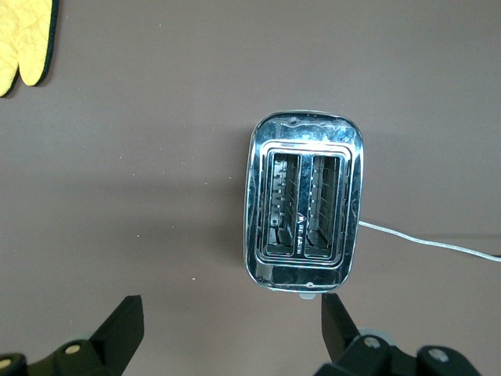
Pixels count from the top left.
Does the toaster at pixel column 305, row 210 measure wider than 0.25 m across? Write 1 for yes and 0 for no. 0
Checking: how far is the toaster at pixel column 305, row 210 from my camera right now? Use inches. ~16.2 in
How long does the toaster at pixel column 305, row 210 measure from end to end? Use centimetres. ~24.8 cm
